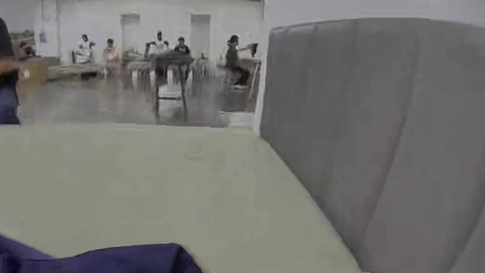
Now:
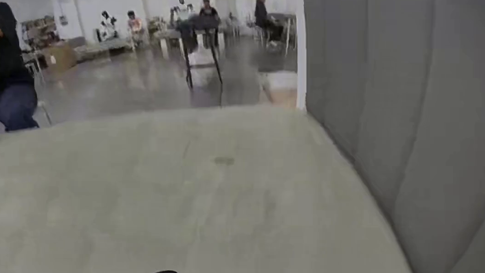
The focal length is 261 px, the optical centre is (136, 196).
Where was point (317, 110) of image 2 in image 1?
[269, 137]
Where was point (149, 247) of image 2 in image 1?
[130, 212]
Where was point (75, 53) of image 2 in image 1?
[49, 72]
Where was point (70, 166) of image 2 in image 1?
[56, 156]
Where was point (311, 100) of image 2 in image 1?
[263, 128]
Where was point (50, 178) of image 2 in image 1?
[38, 162]
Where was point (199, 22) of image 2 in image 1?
[172, 58]
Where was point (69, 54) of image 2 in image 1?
[43, 71]
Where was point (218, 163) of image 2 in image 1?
[185, 164]
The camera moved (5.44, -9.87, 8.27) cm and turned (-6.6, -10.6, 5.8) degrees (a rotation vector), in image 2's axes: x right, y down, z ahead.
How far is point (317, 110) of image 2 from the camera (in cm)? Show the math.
Match in image 1: (269, 137)
Lens distortion: too large to triangulate
Depth ~ 54.8 cm
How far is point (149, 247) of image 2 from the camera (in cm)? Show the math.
Match in image 1: (130, 212)
Lens distortion: small
Without the rotation = (130, 212) rotated by (6.6, 10.6, -5.8) degrees = (179, 180)
Disparity in y = 180 - 247 = -67 px
Pixels from centre = 180 - 196 = -16 px
Depth = (focal length * move down - pixels from centre * move ahead) / disparity = (261 * (-9.87) - (-16) * 8.27) / (-67) = (-2576.07 - (-132.32)) / (-67) = -2443.75 / (-67) = 36.5 cm
